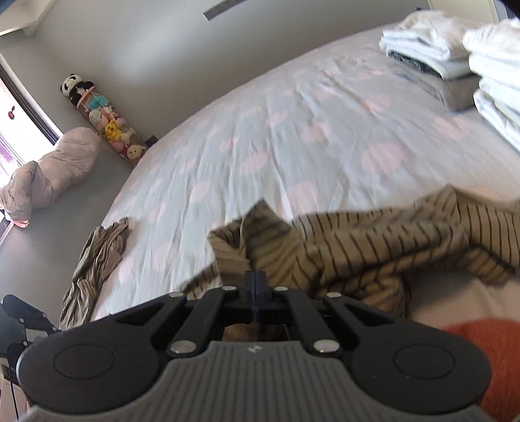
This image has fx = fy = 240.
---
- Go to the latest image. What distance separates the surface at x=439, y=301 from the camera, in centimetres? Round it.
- 17 cm
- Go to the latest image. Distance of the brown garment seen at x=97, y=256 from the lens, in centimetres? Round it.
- 61 cm
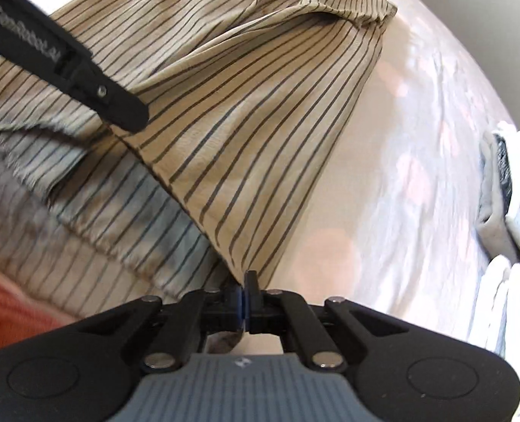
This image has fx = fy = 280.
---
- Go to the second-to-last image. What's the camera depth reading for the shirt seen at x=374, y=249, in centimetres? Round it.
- 19 cm
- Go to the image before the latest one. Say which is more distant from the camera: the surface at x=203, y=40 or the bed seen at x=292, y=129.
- The surface at x=203, y=40
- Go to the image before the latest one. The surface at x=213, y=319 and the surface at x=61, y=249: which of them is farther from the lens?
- The surface at x=61, y=249
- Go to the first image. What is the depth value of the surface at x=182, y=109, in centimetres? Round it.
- 185 cm
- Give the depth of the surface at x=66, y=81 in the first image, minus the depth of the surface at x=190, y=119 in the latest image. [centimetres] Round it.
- 132 cm
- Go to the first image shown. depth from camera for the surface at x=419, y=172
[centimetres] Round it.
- 27 cm
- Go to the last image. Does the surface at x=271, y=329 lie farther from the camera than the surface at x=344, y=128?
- No
